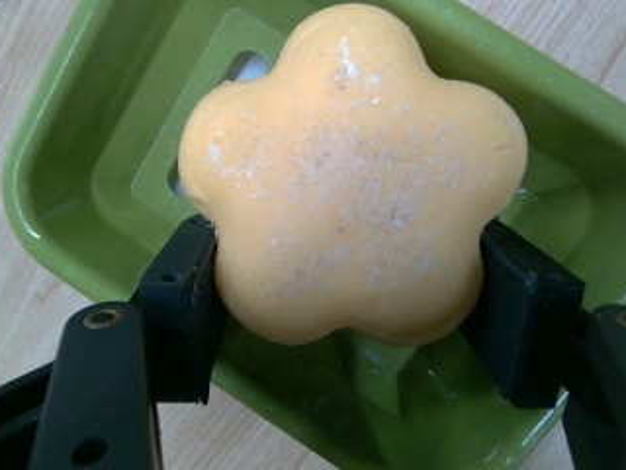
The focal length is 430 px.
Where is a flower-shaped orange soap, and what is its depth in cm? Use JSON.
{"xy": [351, 185], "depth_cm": 6.3}
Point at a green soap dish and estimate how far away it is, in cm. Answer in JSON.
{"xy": [65, 126], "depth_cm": 9.6}
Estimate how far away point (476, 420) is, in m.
0.094
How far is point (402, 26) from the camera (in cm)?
6.4
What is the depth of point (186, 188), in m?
0.069
